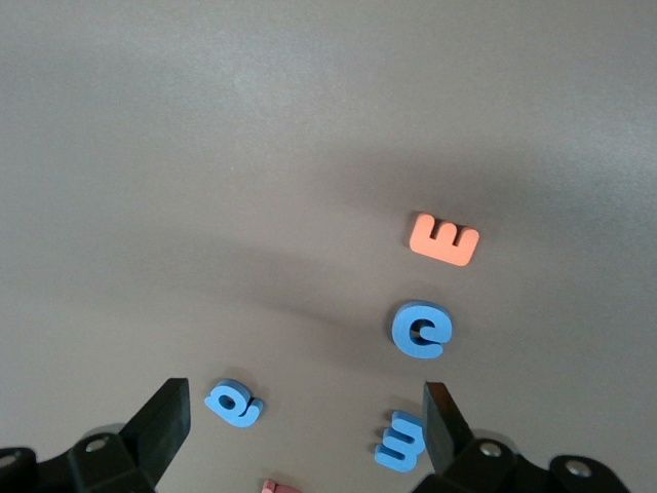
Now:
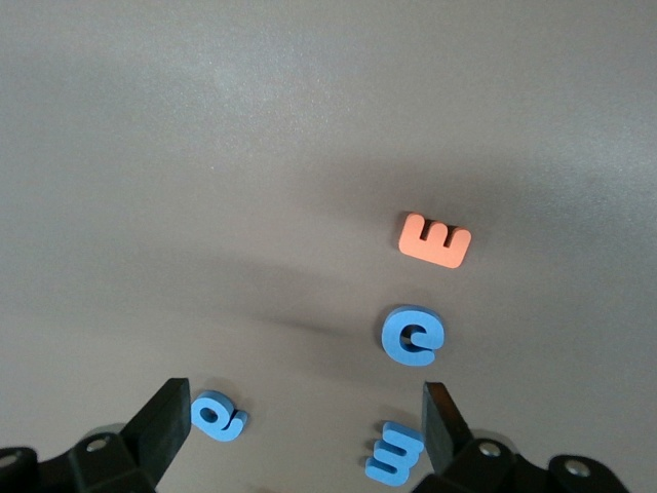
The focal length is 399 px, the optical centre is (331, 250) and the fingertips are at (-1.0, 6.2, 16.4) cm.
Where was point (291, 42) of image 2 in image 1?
[308, 49]
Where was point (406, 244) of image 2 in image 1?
[416, 243]
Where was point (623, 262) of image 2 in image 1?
[626, 261]
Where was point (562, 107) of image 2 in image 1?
[569, 112]
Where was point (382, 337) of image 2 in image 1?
[393, 330]
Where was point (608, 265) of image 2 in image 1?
[611, 264]
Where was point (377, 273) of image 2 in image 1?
[388, 270]
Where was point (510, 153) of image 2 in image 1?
[518, 156]
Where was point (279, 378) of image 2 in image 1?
[294, 368]
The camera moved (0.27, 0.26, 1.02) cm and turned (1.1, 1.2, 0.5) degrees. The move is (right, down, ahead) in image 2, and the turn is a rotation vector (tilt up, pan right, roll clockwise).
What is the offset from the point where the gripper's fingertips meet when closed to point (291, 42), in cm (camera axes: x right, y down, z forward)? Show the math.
Same point in image 1: (308, 49)
Lens distortion: small
Corrected for the turn = (308, 49) rotated by (-1.1, -1.2, -0.5) degrees = (298, 58)
Disparity in y = 58 - 42 = 16 px
Pixels from centre = 58 - 250 = -192 px
Depth = (focal length × move down - pixels from centre × move ahead) / disparity = (399 × 0.26 - (-192) × 1.02) / 16 = (103.74 - (-195.84)) / 16 = 299.58 / 16 = 18.7 cm
Right of the camera = (x - centre x) × depth / focal length = (291 - 331) × 18.7 / 399 = -1.9 cm
Down from the camera = (y - centre y) × depth / focal length = (42 - 250) × 18.7 / 399 = -9.7 cm
From the fingertips = (right, down, depth) - fingertips = (-1.9, -9.7, 18.7) - (-1.0, 6.2, 16.4) = (-0.9, -15.9, 2.3) cm
Between the fingers? no
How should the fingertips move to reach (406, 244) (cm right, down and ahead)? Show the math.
Same point in image 1: (416, 243)
Lens distortion: small
Corrected for the turn = (416, 243) rotated by (-1.1, -1.2, -0.5) degrees = (407, 250)
Disparity in y = 250 - 244 = 6 px, too small to triangulate
Depth ≈ 19.5 cm
Right of the camera = (x - centre x) × depth / focal length = (406 - 331) × 19.5 / 399 = 3.7 cm
Down from the camera = (y - centre y) × depth / focal length = (244 - 250) × 19.5 / 399 = -0.3 cm
From the fingertips = (right, down, depth) - fingertips = (3.7, -0.3, 19.5) - (-1.0, 6.2, 16.4) = (4.7, -6.5, 3.1) cm
Between the fingers? no
